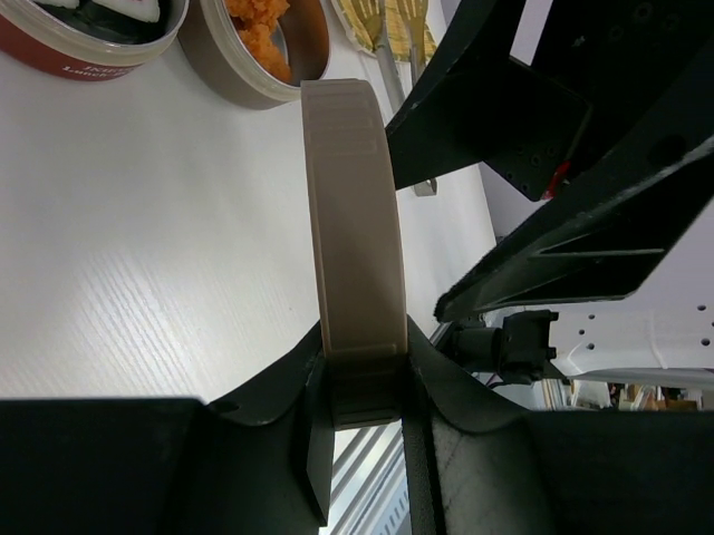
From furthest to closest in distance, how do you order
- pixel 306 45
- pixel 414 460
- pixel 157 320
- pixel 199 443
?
pixel 306 45 > pixel 157 320 > pixel 414 460 > pixel 199 443

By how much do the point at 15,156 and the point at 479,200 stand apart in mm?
645

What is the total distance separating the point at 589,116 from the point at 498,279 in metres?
0.077

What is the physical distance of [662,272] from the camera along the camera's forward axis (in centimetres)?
72.7

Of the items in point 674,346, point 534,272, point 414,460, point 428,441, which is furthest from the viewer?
point 674,346

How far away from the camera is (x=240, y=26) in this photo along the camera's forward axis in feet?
1.062

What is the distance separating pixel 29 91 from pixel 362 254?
0.792 feet

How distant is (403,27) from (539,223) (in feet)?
1.686

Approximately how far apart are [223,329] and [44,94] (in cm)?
18.0

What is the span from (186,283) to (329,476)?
215mm

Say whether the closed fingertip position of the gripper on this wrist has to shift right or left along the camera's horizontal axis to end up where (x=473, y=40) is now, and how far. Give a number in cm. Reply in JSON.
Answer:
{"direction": "right", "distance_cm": 4.1}

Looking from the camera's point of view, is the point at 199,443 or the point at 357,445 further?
the point at 357,445

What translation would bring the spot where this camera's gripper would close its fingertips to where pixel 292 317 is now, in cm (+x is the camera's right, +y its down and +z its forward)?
(-6.1, 2.3, 22.9)

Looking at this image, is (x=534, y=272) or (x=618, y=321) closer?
(x=534, y=272)

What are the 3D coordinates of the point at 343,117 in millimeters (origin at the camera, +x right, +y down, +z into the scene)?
(-5, -38, 110)

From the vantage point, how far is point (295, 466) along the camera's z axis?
2.90 inches

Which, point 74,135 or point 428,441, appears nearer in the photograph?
point 428,441

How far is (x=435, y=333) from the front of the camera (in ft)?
1.928

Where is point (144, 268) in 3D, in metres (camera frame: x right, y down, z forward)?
(-0.139, 0.000, 0.277)

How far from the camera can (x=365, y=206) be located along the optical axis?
0.100 metres

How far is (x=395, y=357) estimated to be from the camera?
0.341 ft

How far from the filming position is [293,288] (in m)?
0.381

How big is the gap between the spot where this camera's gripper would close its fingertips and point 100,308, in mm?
188

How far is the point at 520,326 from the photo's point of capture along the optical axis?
533mm

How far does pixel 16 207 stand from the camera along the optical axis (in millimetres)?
225

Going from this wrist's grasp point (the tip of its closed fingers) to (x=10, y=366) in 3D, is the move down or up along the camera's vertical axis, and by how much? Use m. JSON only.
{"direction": "down", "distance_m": 0.031}

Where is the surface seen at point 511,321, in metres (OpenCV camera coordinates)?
(0.186, 0.067, 0.544)
